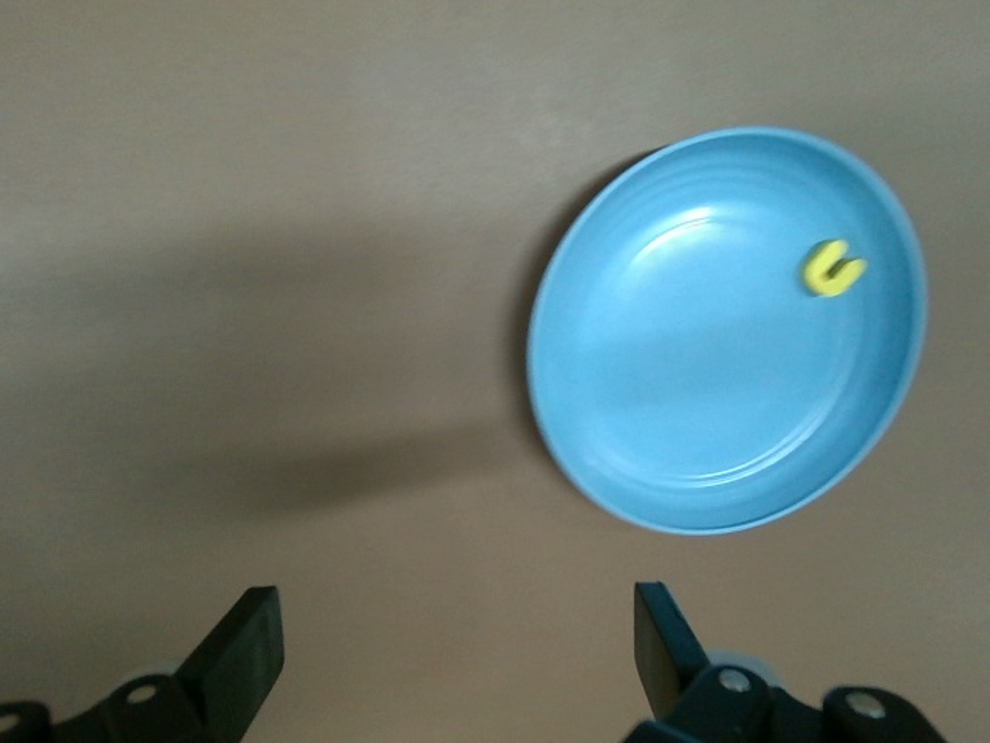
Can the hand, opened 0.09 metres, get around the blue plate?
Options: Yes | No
No

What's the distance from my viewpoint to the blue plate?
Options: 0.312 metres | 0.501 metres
0.312 metres

